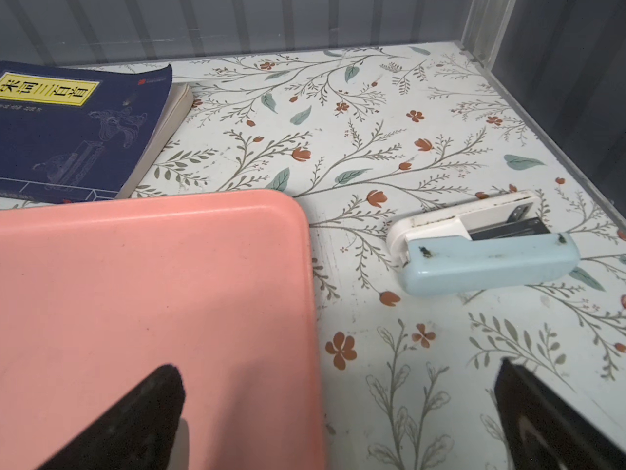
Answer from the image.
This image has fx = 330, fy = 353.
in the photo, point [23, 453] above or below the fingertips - below
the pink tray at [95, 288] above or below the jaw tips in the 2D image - above
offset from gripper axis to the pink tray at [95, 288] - left 0.14 meters / down 0.04 meters
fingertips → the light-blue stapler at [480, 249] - 0.12 meters
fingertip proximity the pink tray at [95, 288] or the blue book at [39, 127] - the pink tray
